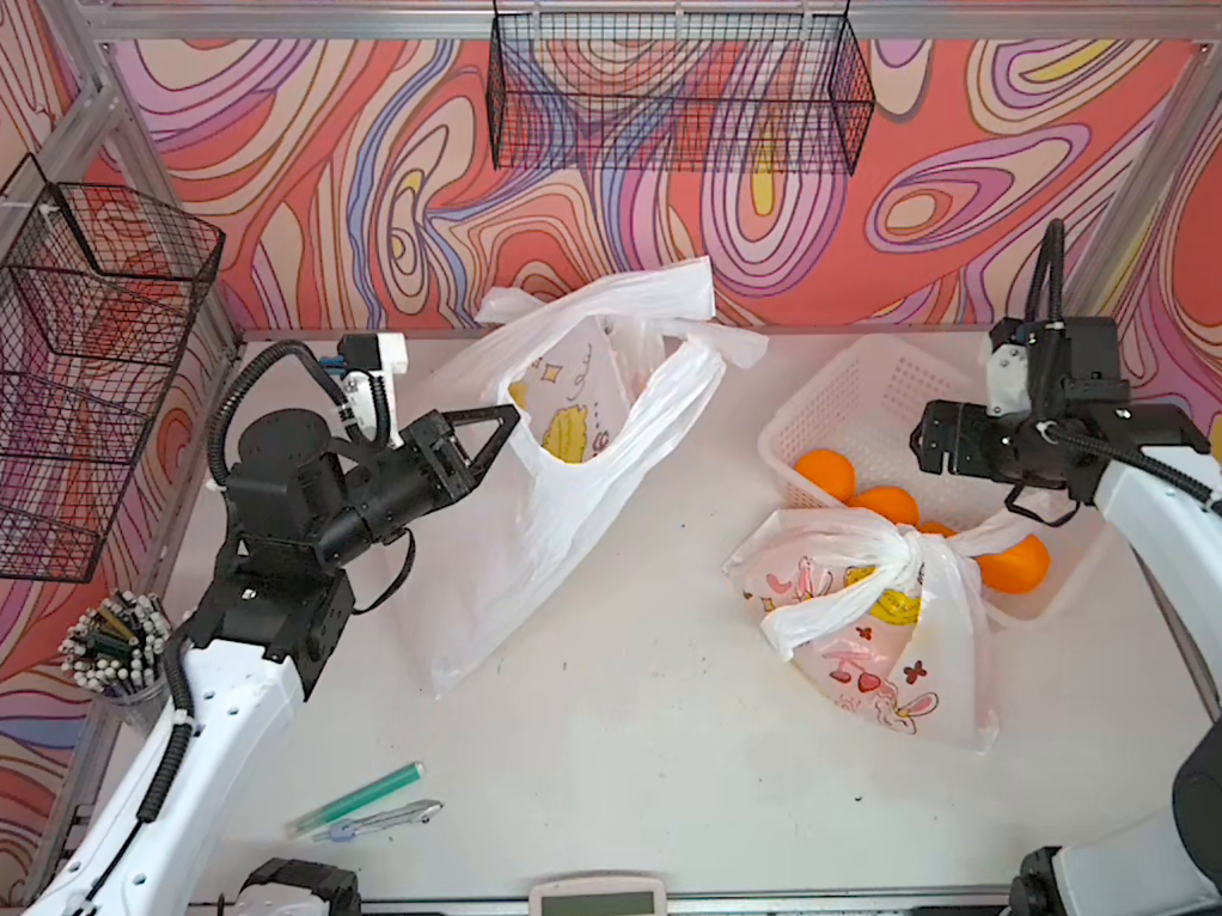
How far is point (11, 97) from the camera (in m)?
0.83
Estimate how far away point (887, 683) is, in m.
0.83
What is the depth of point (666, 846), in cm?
81.7
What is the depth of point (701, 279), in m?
0.76
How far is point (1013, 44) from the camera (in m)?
0.96
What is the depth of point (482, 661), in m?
0.82
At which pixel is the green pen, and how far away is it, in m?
(300, 822), 0.812 m
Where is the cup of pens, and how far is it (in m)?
(108, 639), 0.771 m
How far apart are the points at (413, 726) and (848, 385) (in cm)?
63.3
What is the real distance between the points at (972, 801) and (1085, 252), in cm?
73.3
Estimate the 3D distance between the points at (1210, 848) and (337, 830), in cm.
68.3
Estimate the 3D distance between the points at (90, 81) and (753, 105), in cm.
73.1
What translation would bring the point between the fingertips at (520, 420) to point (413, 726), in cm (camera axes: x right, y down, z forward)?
-11.1, 28.5, 10.7
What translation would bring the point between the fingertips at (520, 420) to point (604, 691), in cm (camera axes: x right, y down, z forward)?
6.6, 28.2, 20.1
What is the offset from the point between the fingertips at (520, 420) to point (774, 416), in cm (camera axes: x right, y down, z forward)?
26.0, -0.3, 29.3
